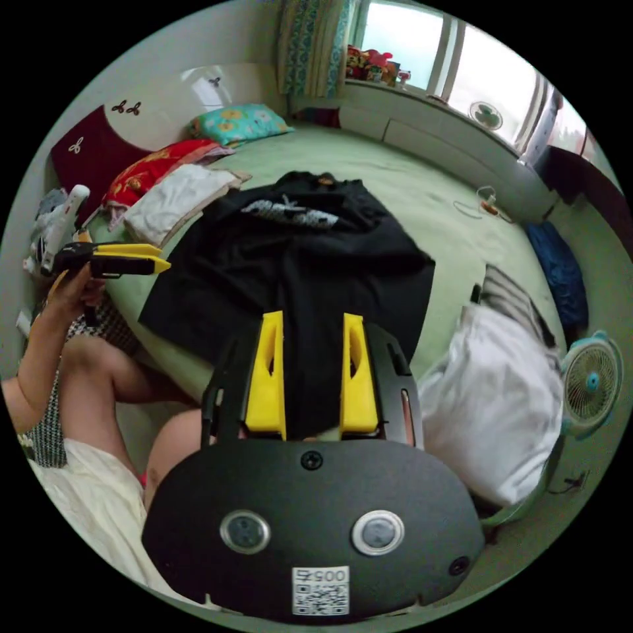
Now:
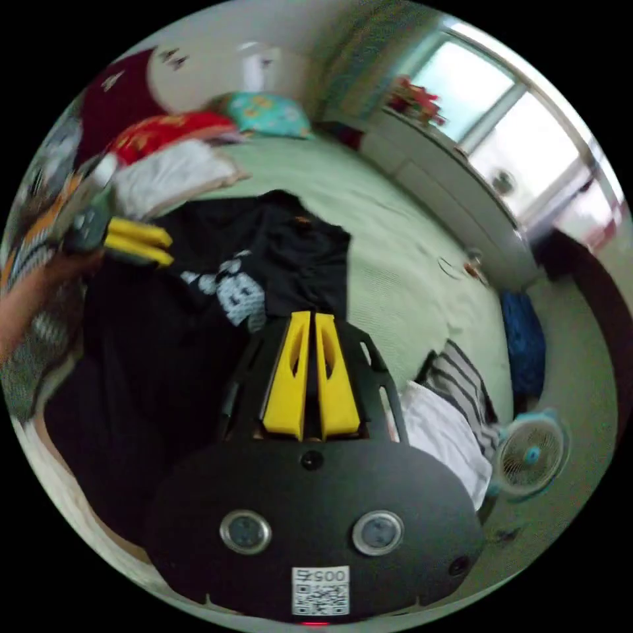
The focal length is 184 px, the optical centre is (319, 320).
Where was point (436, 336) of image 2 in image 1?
[475, 271]
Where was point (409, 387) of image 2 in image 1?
[467, 307]
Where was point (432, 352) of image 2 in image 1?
[476, 285]
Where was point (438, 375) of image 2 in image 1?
[489, 297]
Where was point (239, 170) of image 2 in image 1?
[238, 176]
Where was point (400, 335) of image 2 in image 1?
[441, 275]
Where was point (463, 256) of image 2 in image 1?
[477, 197]
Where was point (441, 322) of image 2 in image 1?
[476, 258]
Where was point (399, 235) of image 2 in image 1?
[408, 189]
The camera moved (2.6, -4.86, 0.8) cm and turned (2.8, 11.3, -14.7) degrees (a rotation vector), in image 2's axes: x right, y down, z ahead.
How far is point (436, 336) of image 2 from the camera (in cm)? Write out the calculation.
In image 1: (475, 271)
Lens distortion: too large to triangulate
Depth by eye ≈ 41.4 cm
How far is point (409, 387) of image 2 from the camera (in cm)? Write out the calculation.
In image 1: (467, 307)
Lens distortion: too large to triangulate
Depth by eye ≈ 21.3 cm
